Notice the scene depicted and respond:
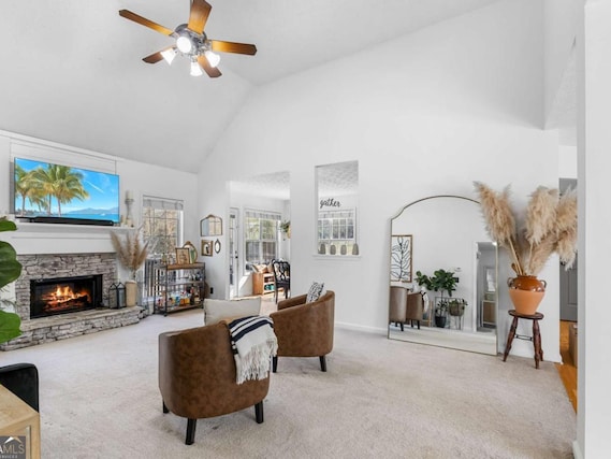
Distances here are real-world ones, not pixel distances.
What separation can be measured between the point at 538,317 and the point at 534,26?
3067 millimetres

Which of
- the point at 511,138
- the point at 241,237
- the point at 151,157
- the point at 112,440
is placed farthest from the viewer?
the point at 241,237

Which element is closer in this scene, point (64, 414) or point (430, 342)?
point (64, 414)

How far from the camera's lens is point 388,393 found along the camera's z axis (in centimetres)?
294

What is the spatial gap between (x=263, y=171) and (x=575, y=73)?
14.1 ft

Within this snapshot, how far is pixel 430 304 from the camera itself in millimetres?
4385

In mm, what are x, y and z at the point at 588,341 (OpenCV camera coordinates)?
(1474, 581, 1899)

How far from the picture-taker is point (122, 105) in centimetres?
518

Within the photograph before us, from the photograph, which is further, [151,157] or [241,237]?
[241,237]

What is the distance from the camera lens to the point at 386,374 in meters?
3.37

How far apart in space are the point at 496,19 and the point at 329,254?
352 cm

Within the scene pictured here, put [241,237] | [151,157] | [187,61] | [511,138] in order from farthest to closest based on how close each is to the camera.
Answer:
[241,237]
[151,157]
[187,61]
[511,138]

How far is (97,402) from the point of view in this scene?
277cm

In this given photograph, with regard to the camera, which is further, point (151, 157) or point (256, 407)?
point (151, 157)

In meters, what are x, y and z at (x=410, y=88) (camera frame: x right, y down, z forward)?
(1.36, -1.82, 4.69)

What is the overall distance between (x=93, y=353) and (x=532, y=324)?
479cm

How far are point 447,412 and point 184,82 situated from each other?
526cm

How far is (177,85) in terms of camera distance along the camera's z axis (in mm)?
5337

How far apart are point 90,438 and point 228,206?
4861 mm

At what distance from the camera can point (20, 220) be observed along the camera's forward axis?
455 centimetres

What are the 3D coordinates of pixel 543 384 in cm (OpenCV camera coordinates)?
(207, 134, 317)

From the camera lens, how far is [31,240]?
15.6 feet

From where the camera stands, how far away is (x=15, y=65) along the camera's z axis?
13.2ft
